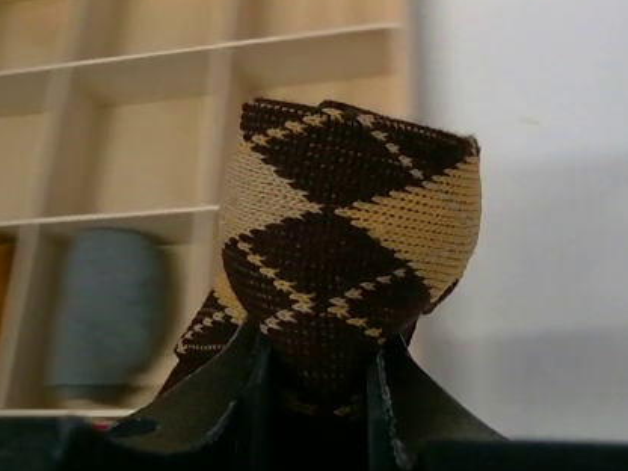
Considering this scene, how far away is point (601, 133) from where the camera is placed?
33.8 cm

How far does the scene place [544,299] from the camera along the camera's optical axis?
0.314 meters

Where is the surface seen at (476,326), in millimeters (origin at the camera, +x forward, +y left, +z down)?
(317, -89, 50)

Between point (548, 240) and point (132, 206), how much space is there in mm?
261

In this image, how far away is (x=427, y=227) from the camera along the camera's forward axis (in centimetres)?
10.8

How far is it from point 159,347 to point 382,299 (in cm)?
26.2

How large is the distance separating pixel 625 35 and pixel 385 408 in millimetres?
361

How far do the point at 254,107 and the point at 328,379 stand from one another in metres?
0.051

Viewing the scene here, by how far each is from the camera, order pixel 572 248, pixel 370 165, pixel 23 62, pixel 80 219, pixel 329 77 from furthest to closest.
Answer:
pixel 23 62
pixel 329 77
pixel 80 219
pixel 572 248
pixel 370 165

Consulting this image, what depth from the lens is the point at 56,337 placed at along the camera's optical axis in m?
0.330

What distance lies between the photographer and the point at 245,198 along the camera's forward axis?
0.367ft

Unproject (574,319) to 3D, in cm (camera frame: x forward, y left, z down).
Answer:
(30.6, -14.0, 4.5)

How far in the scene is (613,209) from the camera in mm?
321

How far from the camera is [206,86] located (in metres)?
0.404

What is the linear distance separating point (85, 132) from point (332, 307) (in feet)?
1.172

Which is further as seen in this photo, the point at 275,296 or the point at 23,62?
the point at 23,62

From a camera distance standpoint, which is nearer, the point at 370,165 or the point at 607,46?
the point at 370,165

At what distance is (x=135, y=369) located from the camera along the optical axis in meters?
0.330

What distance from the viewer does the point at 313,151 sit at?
10.6 centimetres

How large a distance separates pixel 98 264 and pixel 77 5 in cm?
20.7

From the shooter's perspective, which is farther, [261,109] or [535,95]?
[535,95]

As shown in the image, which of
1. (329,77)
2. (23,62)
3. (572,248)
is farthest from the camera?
(23,62)

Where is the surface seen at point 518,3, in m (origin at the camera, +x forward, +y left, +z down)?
(0.382, -0.135, -0.152)
